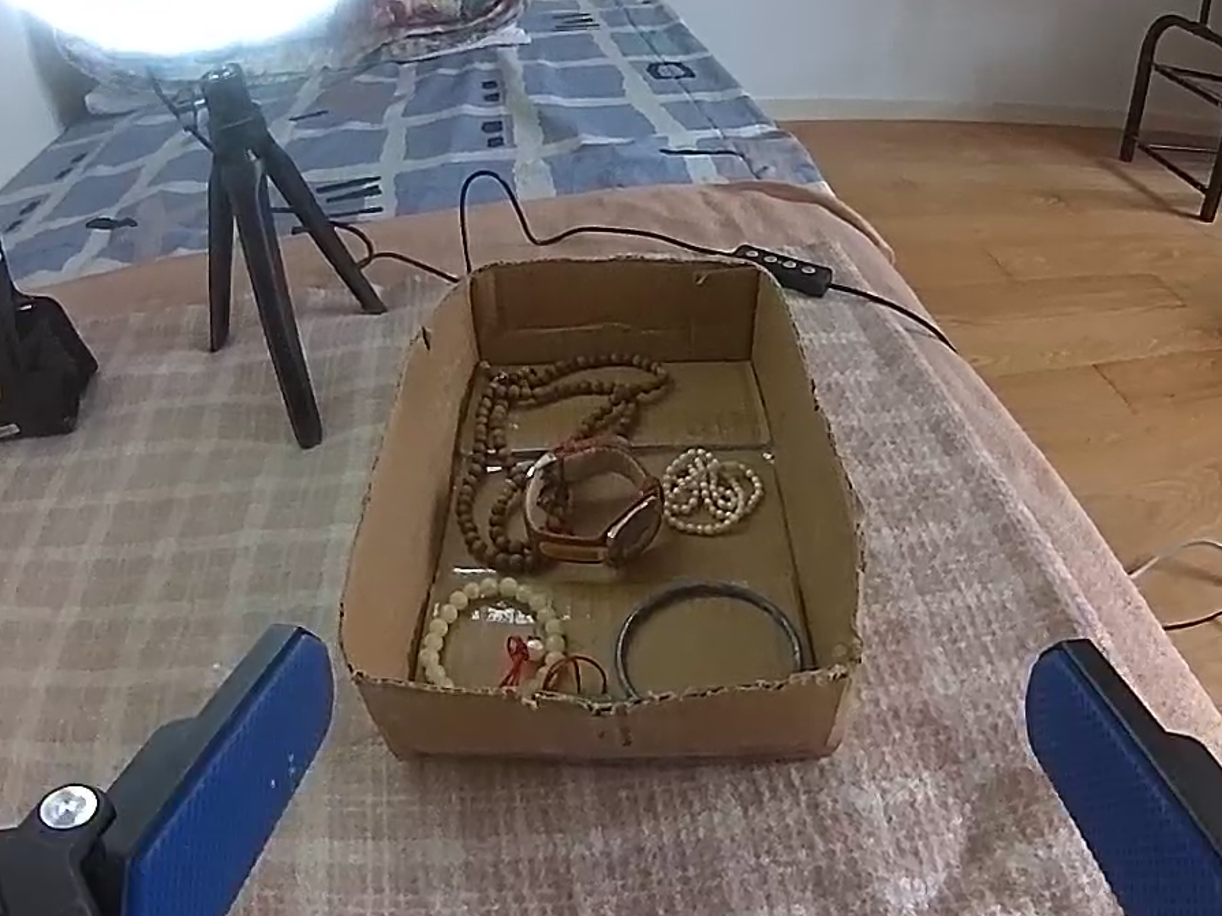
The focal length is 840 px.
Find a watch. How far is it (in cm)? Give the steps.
Pixel: (546, 497)
Edges: (523, 501), (664, 501)
Apparent size = 664 - 523 = 141 px
Actual size ≈ 6.2 cm
Distance = focal length · actual size / apparent size = 840 · 6.2 / 141 = 36.9 cm
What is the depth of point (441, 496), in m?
0.369
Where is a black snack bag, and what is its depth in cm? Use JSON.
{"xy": [0, 348], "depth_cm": 37.8}
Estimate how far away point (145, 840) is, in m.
0.062
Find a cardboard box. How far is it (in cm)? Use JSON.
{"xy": [744, 397], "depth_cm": 44.2}
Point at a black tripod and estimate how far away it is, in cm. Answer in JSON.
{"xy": [251, 164], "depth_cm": 39.4}
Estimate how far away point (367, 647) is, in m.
0.260
